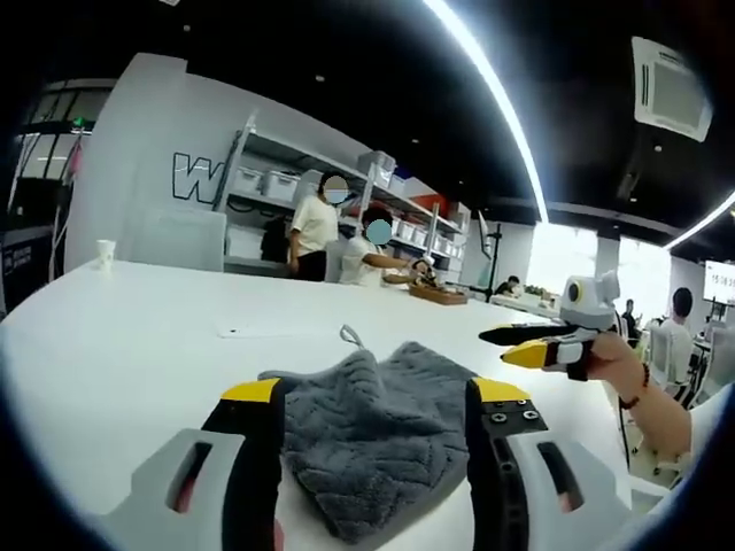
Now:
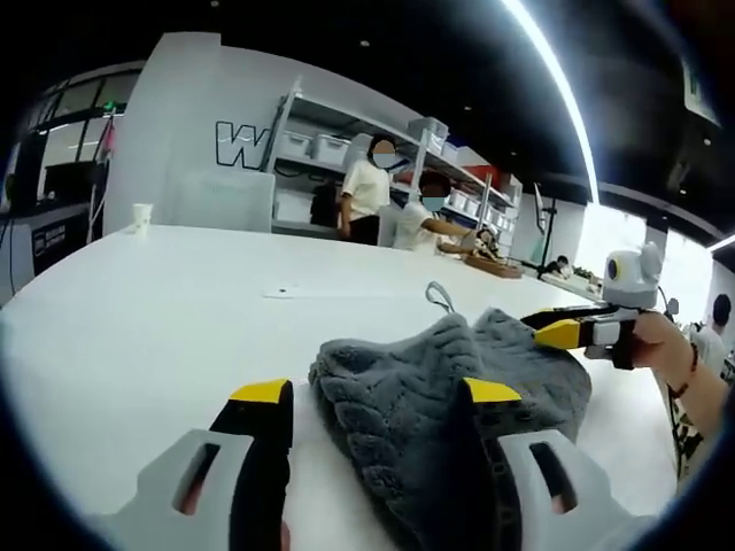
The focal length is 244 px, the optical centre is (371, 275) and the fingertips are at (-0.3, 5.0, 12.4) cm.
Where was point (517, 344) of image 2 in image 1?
[428, 370]
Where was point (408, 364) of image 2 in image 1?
[323, 388]
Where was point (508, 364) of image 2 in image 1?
[412, 387]
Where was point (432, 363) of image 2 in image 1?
[342, 387]
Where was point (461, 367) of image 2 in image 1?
[359, 390]
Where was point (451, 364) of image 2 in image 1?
[353, 388]
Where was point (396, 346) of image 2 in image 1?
[315, 375]
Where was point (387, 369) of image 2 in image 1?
[305, 391]
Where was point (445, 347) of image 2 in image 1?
[350, 375]
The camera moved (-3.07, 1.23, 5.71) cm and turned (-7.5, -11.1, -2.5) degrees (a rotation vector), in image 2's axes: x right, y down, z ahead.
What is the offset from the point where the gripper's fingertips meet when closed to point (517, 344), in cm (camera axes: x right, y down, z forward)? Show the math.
Match in image 1: (428, 370)
Lens distortion: too large to triangulate
Estimated depth ≈ 19.6 cm
Right of the camera ≈ 14.0 cm
Down from the camera ≈ 6.7 cm
From the fingertips = (right, down, depth) − fingertips = (14.0, 6.7, 19.6) − (-0.3, 5.0, 12.4) = (14.3, 1.7, 7.2) cm
Would the fingertips close on that exact spot? no
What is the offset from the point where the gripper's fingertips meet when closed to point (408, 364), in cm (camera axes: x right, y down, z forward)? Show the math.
Match in image 1: (323, 388)
Lens distortion: too large to triangulate
Estimated depth ≈ 14.4 cm
Right of the camera ≈ 2.3 cm
Down from the camera ≈ 5.6 cm
From the fingertips = (right, down, depth) − fingertips = (2.3, 5.6, 14.4) − (-0.3, 5.0, 12.4) = (2.6, 0.6, 2.0) cm
Would the fingertips close on that exact spot? no
